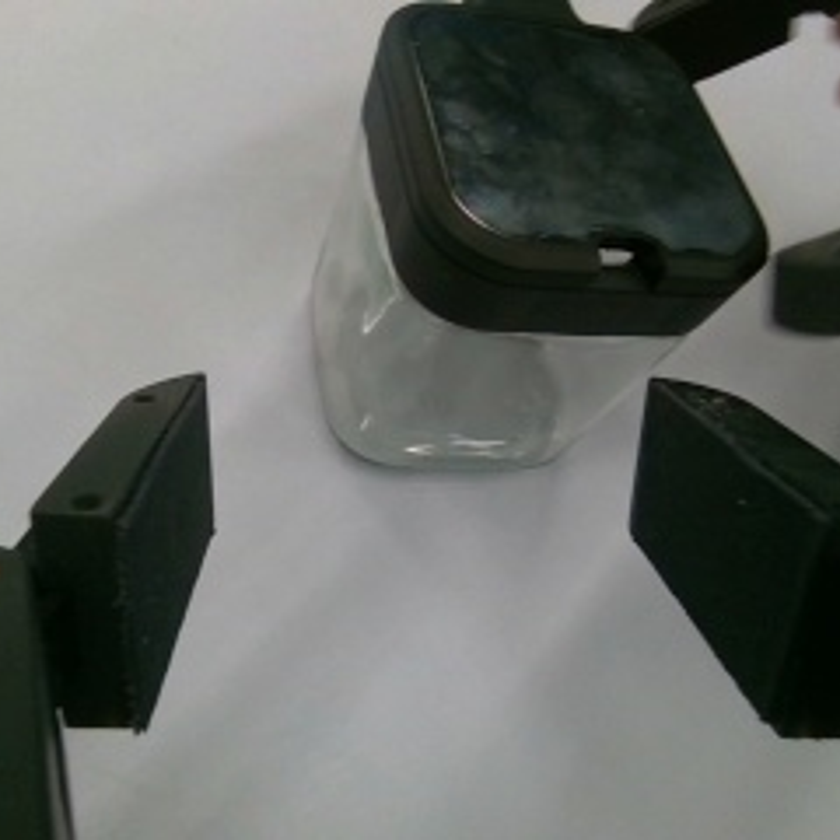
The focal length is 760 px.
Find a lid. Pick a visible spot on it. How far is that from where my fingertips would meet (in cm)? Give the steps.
Where the fingertips would meet: at (418, 433), depth ≈ 11.2 cm
Lid: at (575, 222), depth ≈ 13.5 cm
Ahead = object depth - fingertip depth = 13.5 - 11.2 = 2.3 cm
Right of the fingertips ≈ 3.0 cm
Down from the fingertips ≈ -3.7 cm
Total distance = √(ahead² + right² + down²) = √(2.3² + 3.0² + (-3.7)²) = 5.3 cm
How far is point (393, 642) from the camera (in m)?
0.178
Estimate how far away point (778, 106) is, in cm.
33.9
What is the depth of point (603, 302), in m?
0.139
